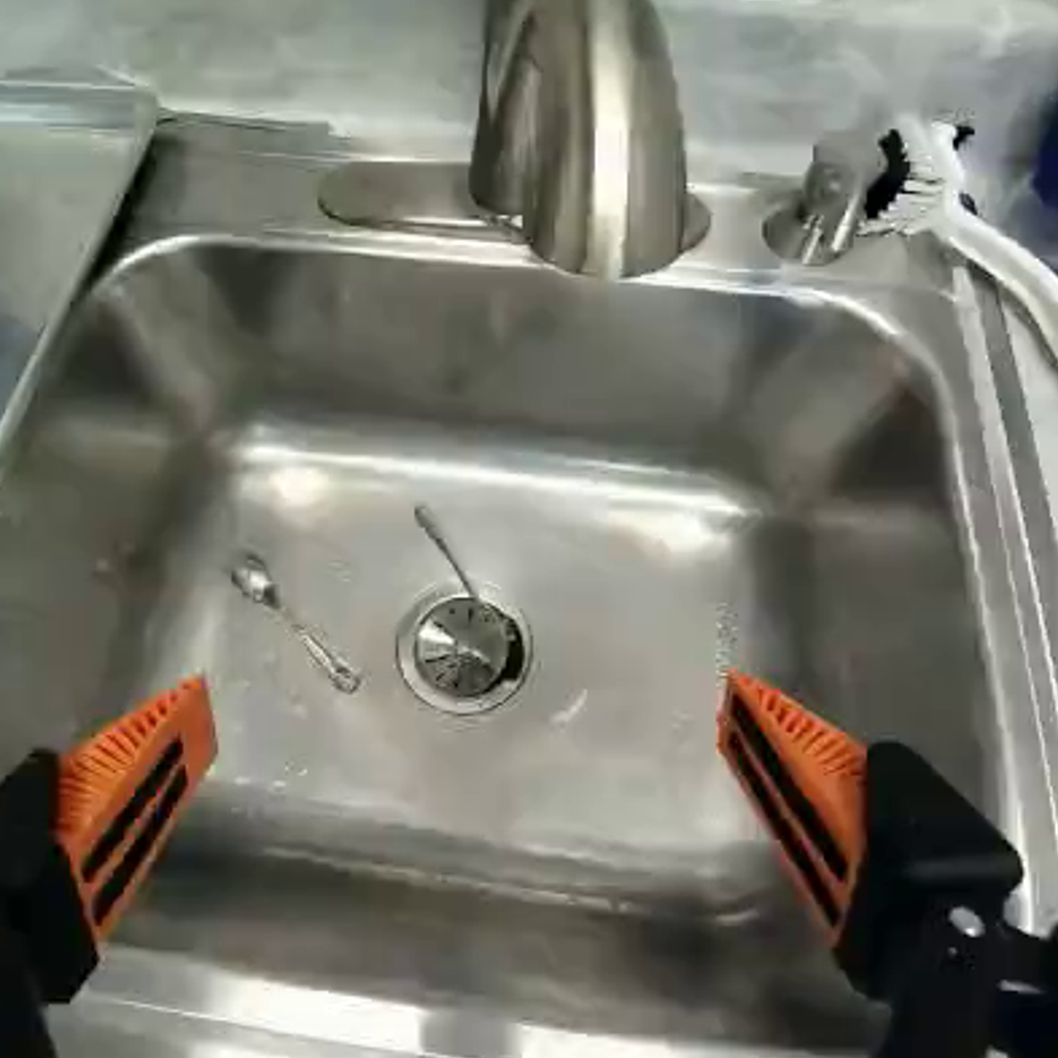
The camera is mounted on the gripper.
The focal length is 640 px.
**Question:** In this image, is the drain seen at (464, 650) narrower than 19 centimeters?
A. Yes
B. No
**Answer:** A

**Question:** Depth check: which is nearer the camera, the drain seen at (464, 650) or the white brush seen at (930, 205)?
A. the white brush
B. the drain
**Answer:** A

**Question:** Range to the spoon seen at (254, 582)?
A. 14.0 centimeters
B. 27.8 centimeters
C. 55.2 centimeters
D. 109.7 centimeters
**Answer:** C

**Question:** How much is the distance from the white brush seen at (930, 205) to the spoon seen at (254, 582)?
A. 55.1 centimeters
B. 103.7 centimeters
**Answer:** A

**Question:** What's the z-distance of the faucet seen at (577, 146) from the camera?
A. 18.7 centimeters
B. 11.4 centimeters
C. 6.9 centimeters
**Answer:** A

